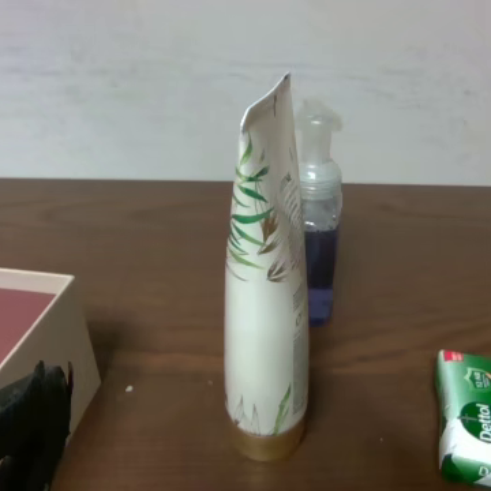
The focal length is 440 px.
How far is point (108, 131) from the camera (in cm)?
56.6
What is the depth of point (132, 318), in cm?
36.5
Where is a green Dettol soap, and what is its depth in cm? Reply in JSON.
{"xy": [475, 377], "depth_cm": 29.0}
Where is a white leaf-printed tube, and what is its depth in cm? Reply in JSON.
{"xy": [266, 281], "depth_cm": 20.1}
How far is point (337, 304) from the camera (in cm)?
39.2
